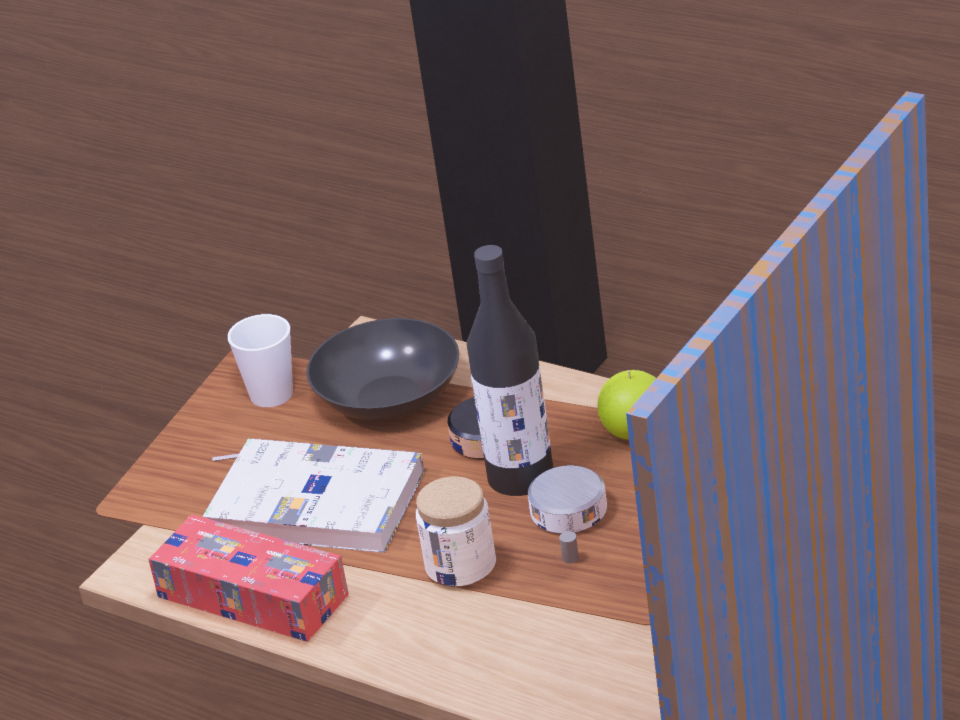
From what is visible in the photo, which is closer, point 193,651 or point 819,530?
point 819,530

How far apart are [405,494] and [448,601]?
181 millimetres

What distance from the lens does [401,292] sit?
193.53 inches

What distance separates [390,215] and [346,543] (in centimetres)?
234.9

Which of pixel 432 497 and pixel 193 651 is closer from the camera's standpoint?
pixel 432 497

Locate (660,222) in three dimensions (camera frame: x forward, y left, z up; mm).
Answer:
(5004, -349, 266)

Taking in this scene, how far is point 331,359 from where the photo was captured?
122.17 inches

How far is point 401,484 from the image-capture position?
2892 millimetres

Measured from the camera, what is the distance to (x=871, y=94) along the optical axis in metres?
5.302

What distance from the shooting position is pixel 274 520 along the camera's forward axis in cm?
286.7

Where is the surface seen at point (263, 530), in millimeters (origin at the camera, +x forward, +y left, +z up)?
(2877, 241, -190)

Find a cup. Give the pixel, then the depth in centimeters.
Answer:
[264,358], 304.3 centimeters

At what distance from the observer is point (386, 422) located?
9.972 feet

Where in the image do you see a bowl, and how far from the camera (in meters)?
[383,368], 3.119 meters

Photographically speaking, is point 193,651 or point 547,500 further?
point 193,651

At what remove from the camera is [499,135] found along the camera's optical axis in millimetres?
4275

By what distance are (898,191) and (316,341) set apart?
2.333m

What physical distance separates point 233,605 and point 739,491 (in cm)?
62.7

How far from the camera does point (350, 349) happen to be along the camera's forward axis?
3.120 meters
